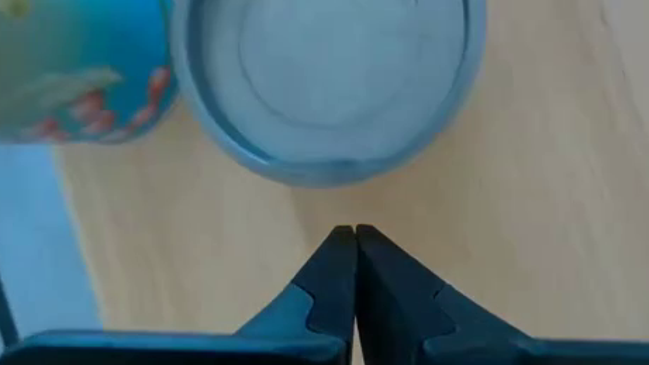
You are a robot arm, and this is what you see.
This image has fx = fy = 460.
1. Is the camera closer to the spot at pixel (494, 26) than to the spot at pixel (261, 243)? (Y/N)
Y
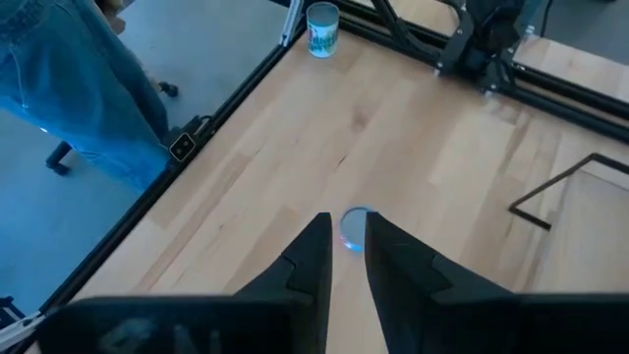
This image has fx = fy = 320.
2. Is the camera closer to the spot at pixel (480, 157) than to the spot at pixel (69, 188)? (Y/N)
Y
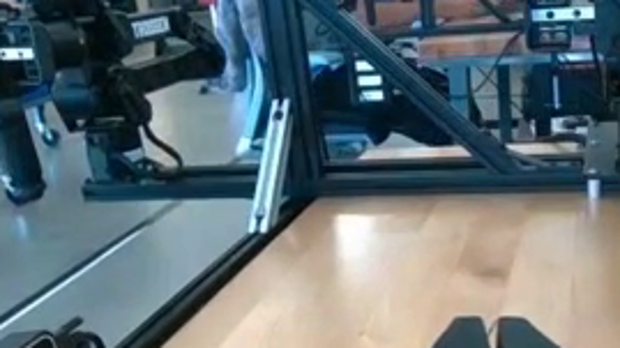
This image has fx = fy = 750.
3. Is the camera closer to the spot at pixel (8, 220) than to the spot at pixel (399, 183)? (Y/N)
N
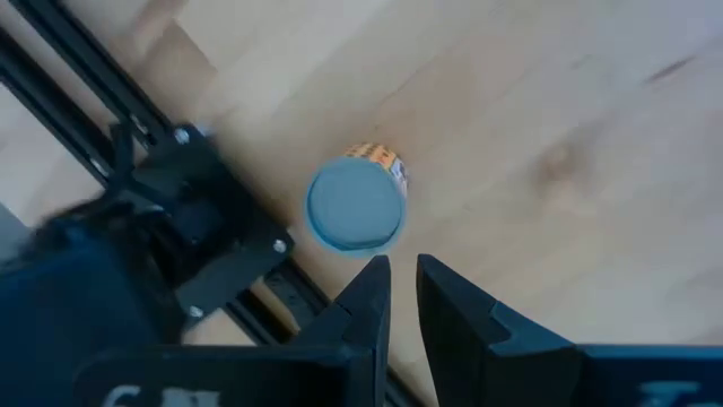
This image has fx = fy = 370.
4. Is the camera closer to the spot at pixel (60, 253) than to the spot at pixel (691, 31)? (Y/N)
Y
